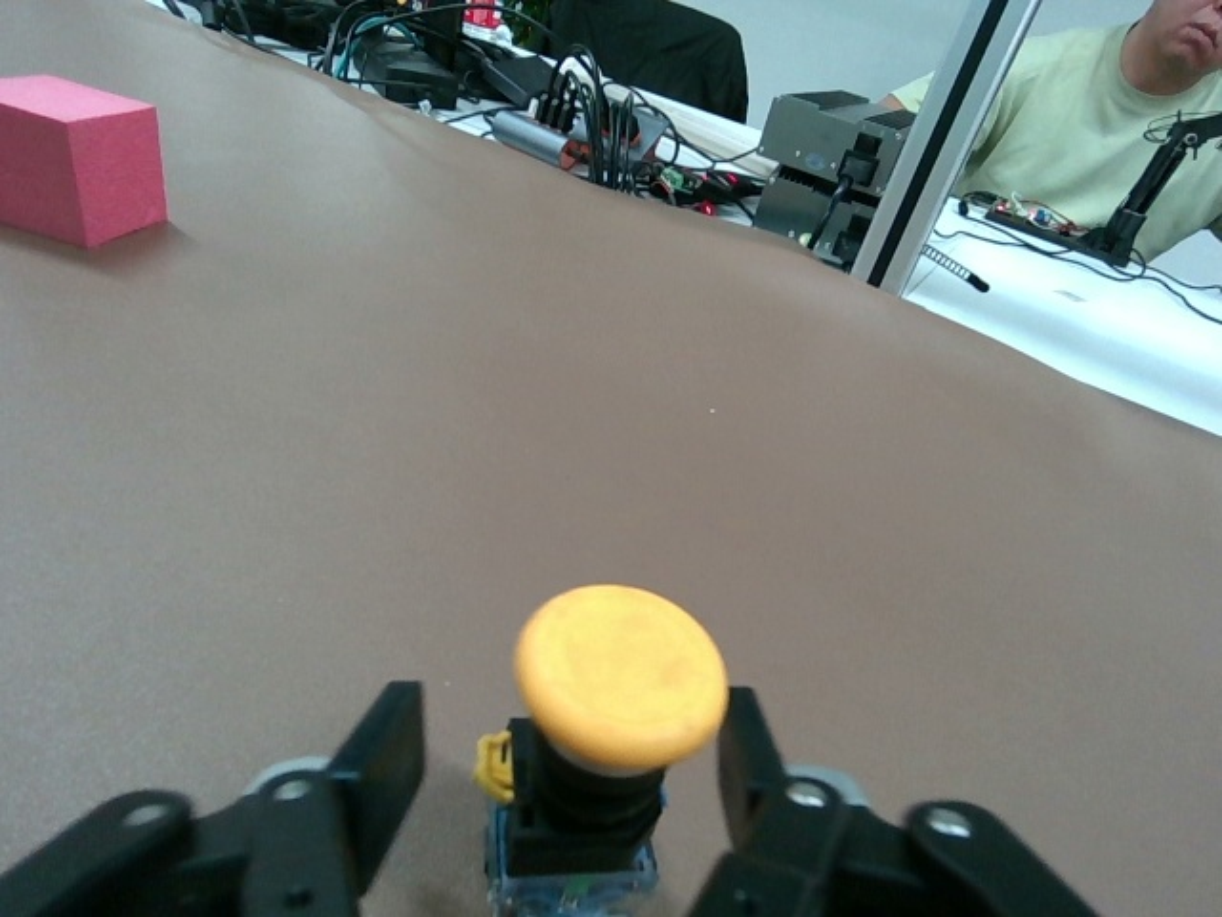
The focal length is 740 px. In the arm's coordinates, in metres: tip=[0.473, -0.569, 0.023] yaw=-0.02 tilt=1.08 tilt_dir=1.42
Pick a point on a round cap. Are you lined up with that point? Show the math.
Round cap: pixel (623, 675)
Going straight down, the gripper lands at: (570, 746)
Error right in the image: about 0.001 m
Error up in the image: about -0.015 m, after correcting for the viewing angle (in raw pixels, the point is above the landing spot)
Image right, in the arm's axes = (cos(yaw), sin(yaw)) = (cos(-0.02), sin(-0.02)) = (1.000, -0.020)
Image up, in the arm's axes = (-sin(yaw), cos(yaw)) = (0.020, 1.000)
Move = error right * image right + error up * image up = 0.001 * (1.000, -0.020) + (-0.015) * (0.020, 1.000) = (0.001, -0.015) m
New position = tip + move = (0.473, -0.569) + (0.001, -0.015) = (0.474, -0.584) m
Length of the move = sqrt(0.001^2 + (-0.015)^2) = 0.015 m
Lined up (within 0.02 m)? 0.015 < 0.02, so yes
